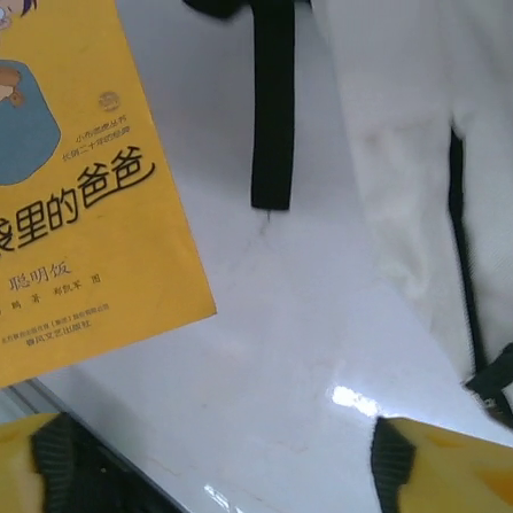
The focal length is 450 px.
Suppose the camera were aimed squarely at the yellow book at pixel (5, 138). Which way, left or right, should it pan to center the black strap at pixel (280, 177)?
right
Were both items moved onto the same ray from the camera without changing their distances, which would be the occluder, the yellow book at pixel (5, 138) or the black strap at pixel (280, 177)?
the yellow book
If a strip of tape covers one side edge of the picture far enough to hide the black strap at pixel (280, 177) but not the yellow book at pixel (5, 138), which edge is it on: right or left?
right
